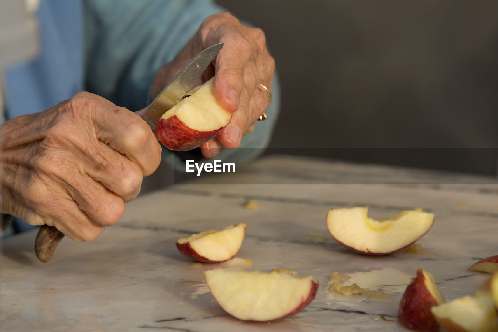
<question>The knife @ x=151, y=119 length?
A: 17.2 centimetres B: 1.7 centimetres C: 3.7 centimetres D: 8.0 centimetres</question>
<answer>A</answer>
